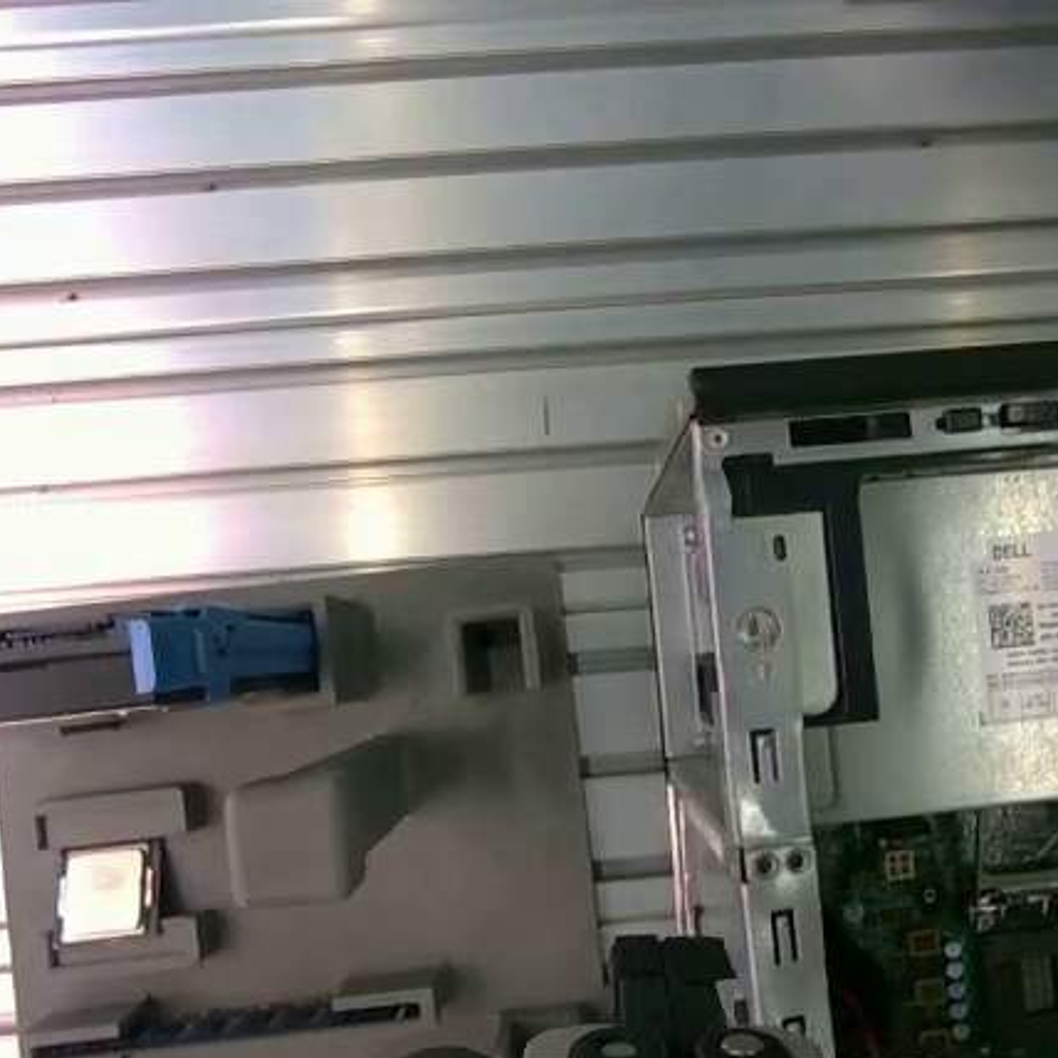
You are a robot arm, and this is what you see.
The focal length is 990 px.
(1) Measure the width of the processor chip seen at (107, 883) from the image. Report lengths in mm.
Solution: about 34mm
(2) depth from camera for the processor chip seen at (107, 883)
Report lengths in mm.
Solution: about 355mm
